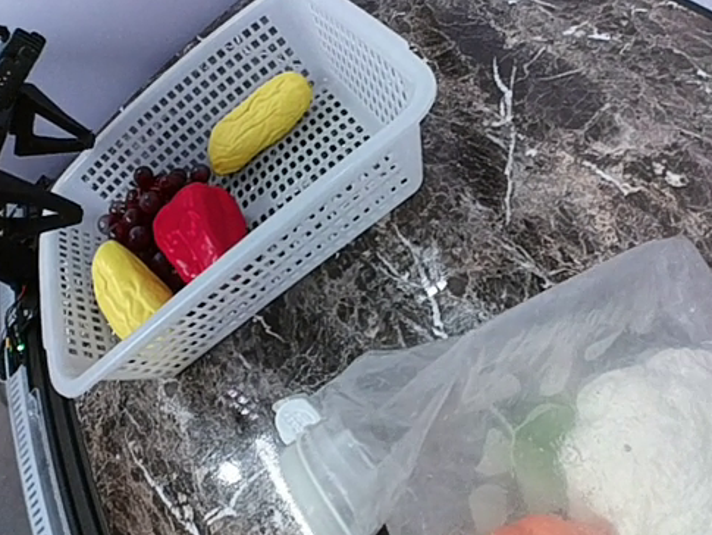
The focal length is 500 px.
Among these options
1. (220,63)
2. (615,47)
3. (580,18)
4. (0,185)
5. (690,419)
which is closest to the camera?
(690,419)

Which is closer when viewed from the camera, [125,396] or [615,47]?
[615,47]

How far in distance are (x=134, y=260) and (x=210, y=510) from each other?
0.210 metres

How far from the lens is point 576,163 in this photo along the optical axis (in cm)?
33.4

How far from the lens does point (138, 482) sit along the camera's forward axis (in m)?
0.379

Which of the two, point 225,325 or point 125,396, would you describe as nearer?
point 225,325

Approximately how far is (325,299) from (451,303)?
0.098 m

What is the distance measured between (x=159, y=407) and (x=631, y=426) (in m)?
0.366

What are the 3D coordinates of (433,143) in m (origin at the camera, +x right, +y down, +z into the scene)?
(0.063, -0.100, 0.397)

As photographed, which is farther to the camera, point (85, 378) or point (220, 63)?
point (220, 63)

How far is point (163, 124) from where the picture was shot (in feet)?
1.495

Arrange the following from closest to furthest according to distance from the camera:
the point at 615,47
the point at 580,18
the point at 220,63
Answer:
the point at 615,47, the point at 580,18, the point at 220,63

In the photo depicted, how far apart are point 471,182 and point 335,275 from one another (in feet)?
0.408

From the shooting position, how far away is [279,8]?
423 millimetres

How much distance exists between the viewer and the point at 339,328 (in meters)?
0.361

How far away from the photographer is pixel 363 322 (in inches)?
13.98

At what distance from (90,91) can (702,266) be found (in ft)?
2.597

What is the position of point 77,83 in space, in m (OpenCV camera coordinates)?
(-0.423, -0.281, 0.649)

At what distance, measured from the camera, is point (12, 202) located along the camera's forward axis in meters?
0.284

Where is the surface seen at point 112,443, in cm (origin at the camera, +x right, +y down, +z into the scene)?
(-22.7, 16.3, 41.1)

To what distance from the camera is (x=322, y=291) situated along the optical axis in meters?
0.381

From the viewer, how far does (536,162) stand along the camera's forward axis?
1.145ft

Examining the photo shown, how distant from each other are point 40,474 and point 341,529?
1.706 feet
